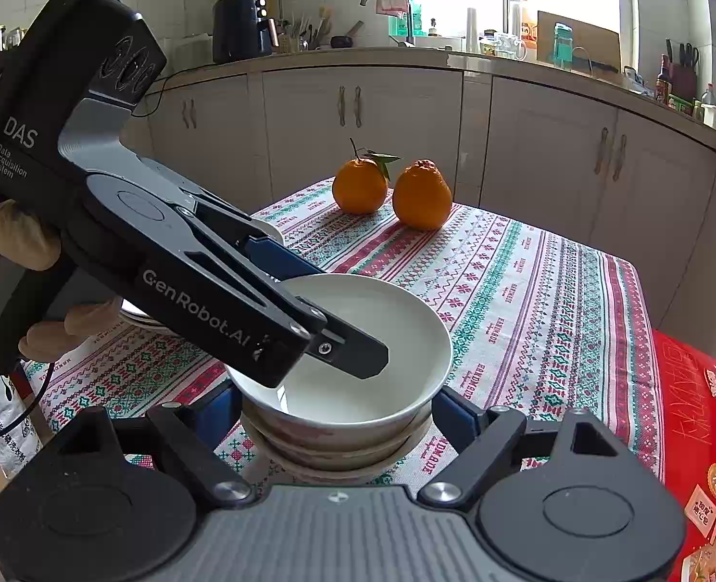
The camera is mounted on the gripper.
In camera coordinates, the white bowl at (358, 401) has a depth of 0.178 meters.
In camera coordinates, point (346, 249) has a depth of 0.430 meters.
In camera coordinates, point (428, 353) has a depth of 0.168 meters.
